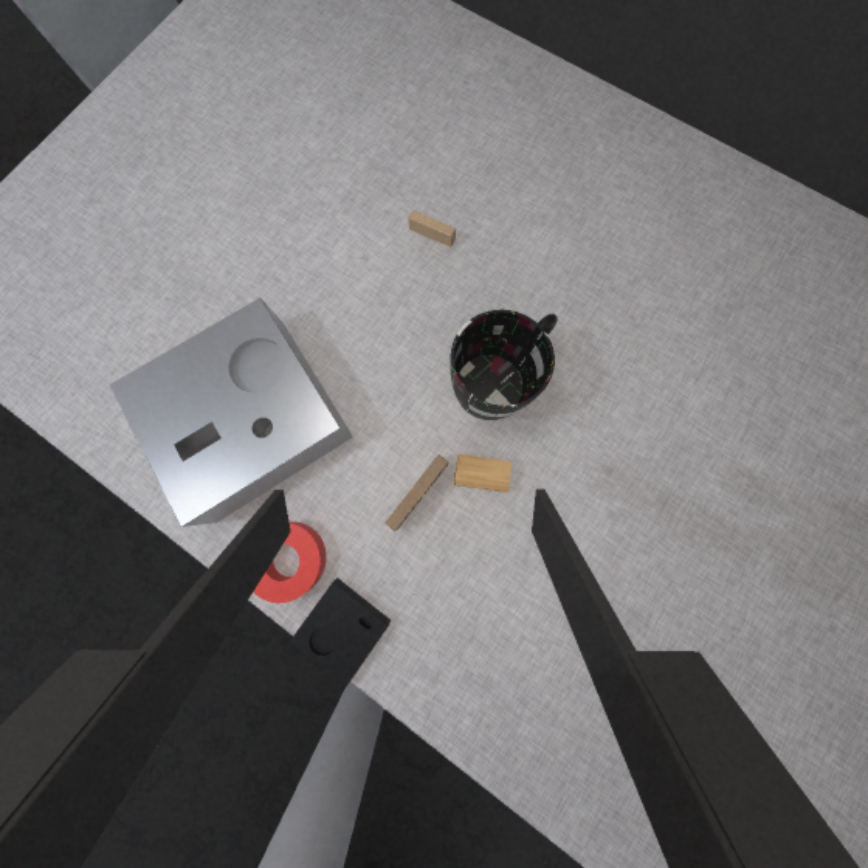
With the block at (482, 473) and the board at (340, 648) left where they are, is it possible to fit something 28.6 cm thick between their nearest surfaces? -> No.
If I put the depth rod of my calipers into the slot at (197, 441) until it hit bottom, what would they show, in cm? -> 2.9 cm.
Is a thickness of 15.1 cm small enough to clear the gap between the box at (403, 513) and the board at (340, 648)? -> No.
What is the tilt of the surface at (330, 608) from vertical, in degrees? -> 90°.
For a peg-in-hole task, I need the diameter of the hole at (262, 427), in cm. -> 1.8 cm.
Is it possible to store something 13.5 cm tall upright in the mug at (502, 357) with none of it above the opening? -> No.
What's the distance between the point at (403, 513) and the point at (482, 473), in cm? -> 8.2 cm.
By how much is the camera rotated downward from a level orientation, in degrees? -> 80°.
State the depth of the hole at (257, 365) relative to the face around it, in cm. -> 0.7 cm.
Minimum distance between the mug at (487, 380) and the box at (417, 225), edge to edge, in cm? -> 12.4 cm.
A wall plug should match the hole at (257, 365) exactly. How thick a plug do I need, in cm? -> 5.2 cm.
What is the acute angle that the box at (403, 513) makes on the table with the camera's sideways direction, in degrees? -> 52°.
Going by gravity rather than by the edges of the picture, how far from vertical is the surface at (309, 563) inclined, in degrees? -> 90°.
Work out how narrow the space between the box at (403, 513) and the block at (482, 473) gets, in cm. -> 0.8 cm.
